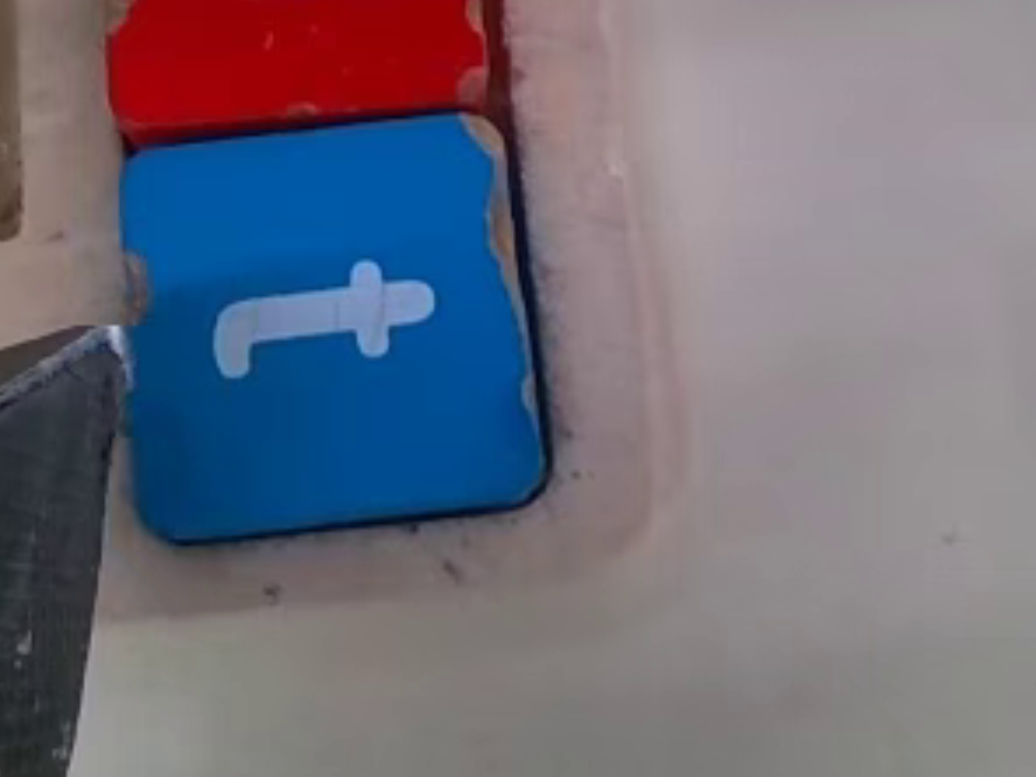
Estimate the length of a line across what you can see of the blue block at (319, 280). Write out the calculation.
Real size ≈ 3.1 cm
Opposite edges: (303, 135), (347, 524)
Size in pixels = √((347 − 303)² + (524 − 135)²) = 391 px
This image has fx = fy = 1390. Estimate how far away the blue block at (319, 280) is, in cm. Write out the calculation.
Distance from the camera = focal length × real size / size in pixels = 1390 × 3.1 / 391 = 11.0 cm
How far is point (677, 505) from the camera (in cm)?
11.1
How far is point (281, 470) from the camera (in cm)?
10.7
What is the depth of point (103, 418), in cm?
9.6
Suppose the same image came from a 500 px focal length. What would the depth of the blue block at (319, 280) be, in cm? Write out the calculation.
Distance from the camera = focal length × real size / size in pixels = 500 × 3.1 / 391 = 4.0 cm
